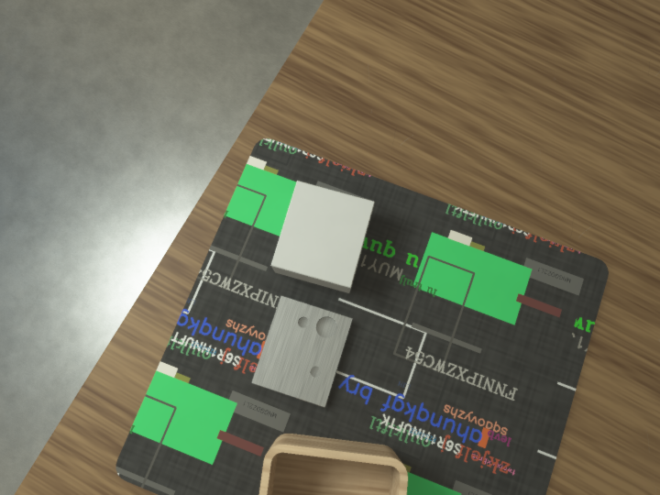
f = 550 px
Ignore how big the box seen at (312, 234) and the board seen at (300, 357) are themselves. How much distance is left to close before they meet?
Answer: around 23 mm
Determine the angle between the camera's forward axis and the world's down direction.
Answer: around 11°
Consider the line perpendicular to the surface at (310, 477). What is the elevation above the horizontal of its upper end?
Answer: around 90°
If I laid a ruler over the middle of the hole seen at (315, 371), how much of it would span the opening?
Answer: around 11 mm
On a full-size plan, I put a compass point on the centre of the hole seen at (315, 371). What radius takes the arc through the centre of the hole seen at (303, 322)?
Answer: around 54 mm
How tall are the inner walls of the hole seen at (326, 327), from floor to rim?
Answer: around 6 mm
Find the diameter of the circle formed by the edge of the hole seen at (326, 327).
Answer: around 23 mm
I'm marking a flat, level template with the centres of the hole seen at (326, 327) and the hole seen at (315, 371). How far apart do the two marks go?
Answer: around 48 mm
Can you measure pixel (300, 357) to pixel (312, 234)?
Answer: around 133 mm
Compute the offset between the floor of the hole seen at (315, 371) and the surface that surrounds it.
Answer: around 4 mm
